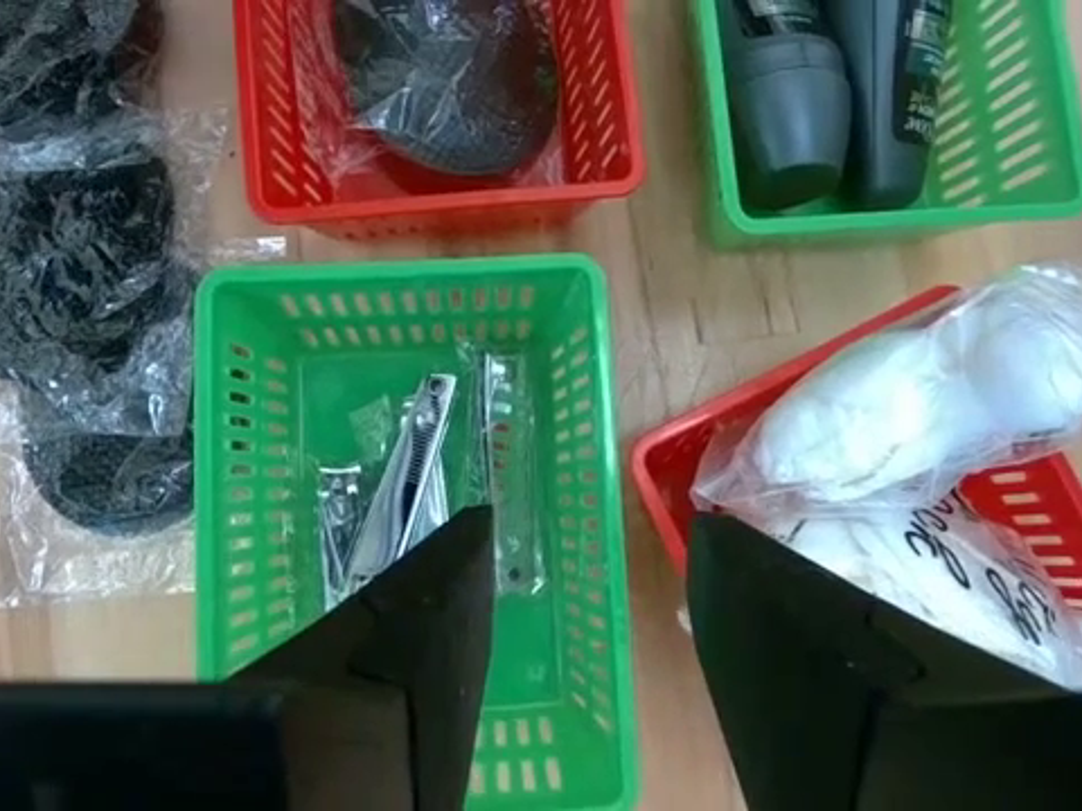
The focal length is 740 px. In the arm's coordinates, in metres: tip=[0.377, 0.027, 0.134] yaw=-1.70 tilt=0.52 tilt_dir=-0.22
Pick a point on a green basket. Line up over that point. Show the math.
Green basket: pixel (323, 336)
Where the gripper would land: (530, 528)
Offset right in the picture ~ -0.068 m
Offset up in the picture ~ 0.061 m
Picture right, in the arm's axes = (cos(yaw), sin(yaw)) = (cos(-1.70), sin(-1.70)) = (-0.129, -0.992)
Picture up, in the arm's axes = (-sin(yaw), cos(yaw)) = (0.992, -0.129)
Move = offset right * picture right + offset up * picture up = -0.068 * (-0.129, -0.992) + 0.061 * (0.992, -0.129) = (0.069, 0.060) m
Goal = tip + move = (0.377, 0.027) + (0.069, 0.060) = (0.446, 0.087) m
Length of the move = sqrt(0.069**2 + 0.060**2) = 0.091 m
Lined up to begin with (within 0.02 m)? 0.091 >= 0.02, so no
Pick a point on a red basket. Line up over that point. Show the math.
Red basket: pixel (1029, 496)
Where the gripper would land: (530, 528)
Offset right in the picture ~ 0.147 m
Offset up in the picture ~ 0.009 m
Picture right, in the arm's axes = (cos(yaw), sin(yaw)) = (cos(-1.70), sin(-1.70)) = (-0.129, -0.992)
Picture up, in the arm's axes = (-sin(yaw), cos(yaw)) = (0.992, -0.129)
Move = offset right * picture right + offset up * picture up = 0.147 * (-0.129, -0.992) + 0.009 * (0.992, -0.129) = (-0.010, -0.147) m
Goal = tip + move = (0.377, 0.027) + (-0.010, -0.147) = (0.367, -0.120) m
Length of the move = sqrt((-0.010)**2 + (-0.147)**2) = 0.147 m
Lined up to begin with (within 0.02 m)? 0.147 >= 0.02, so no
